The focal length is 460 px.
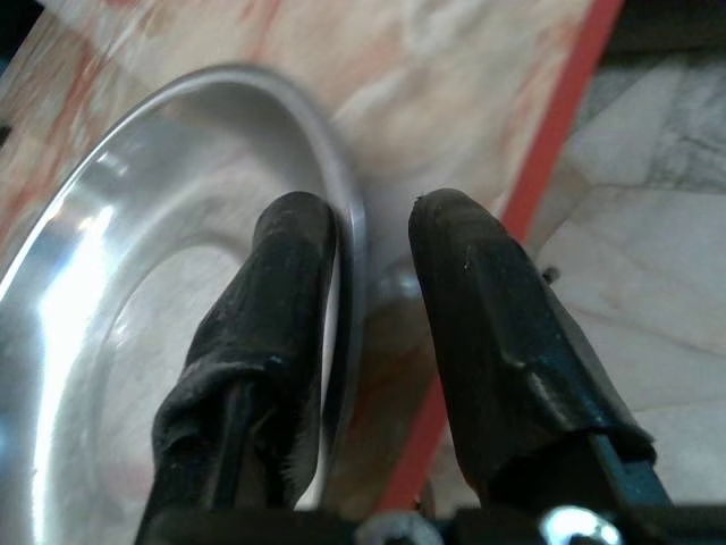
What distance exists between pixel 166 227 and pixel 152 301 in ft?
0.106

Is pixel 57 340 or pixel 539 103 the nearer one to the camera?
pixel 539 103

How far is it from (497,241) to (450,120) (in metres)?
0.084

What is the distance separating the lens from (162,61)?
0.329 m

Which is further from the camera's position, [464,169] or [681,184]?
[681,184]

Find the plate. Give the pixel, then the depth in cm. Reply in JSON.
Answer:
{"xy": [136, 284], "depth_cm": 19.7}

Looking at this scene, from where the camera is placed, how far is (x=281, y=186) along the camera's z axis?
16.0 cm

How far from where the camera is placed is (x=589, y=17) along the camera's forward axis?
13.2 cm

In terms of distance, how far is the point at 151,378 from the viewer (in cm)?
16.9

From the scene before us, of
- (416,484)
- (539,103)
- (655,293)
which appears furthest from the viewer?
(655,293)

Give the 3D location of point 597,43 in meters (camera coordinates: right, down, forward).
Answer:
(0.067, -0.063, 0.130)

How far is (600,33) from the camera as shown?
0.428ft

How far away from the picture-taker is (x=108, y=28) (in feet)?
1.540

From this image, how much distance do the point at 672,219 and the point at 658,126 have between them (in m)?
0.184

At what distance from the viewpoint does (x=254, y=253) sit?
2.90 inches

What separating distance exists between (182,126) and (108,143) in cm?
3.8

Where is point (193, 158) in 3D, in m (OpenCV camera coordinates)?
(-0.068, -0.043, 0.184)

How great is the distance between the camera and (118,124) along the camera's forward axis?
187mm
